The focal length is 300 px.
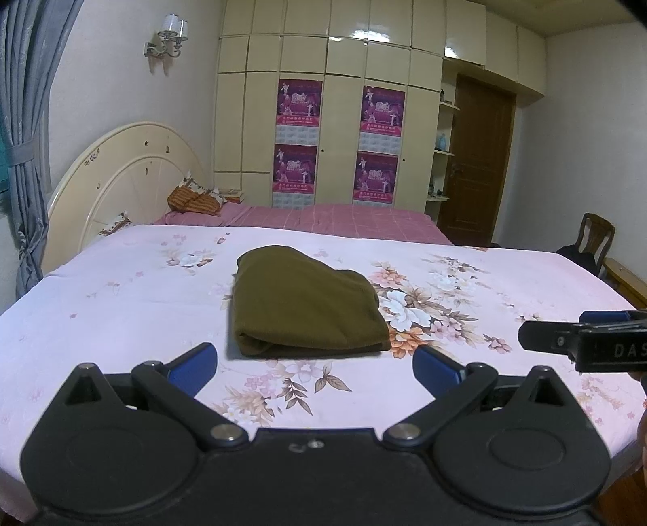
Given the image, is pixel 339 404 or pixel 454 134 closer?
pixel 339 404

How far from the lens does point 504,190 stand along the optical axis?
2.89 metres

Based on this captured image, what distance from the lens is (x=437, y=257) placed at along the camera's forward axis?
2.701 ft

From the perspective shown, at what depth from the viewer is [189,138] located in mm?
1882

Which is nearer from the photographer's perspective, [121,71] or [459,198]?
[121,71]

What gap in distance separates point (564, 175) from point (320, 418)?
300.0 centimetres

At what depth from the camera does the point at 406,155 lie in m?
2.44

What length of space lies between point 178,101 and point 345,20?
153.8 cm

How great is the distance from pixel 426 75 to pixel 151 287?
264.2cm

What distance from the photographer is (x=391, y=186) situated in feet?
8.45

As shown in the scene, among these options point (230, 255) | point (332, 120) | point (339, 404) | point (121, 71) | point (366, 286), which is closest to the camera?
point (339, 404)

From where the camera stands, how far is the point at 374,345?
43.3 cm

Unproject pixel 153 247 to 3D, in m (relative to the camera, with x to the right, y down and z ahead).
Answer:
(-0.429, -0.072, 0.704)

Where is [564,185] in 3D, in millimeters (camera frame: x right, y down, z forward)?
(2263, -821, 1968)

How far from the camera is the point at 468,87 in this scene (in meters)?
2.39

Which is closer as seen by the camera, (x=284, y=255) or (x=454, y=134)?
(x=284, y=255)

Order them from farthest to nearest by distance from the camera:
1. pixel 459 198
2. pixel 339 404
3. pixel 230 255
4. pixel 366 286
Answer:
pixel 459 198 > pixel 230 255 > pixel 366 286 > pixel 339 404

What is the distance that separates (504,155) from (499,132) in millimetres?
266

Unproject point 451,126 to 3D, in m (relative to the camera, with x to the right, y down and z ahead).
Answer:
(1.382, -1.522, 2.604)

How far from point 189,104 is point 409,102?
1.78 meters

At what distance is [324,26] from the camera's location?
1.88 meters

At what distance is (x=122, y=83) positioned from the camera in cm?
101.9

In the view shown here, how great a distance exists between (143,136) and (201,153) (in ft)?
2.92
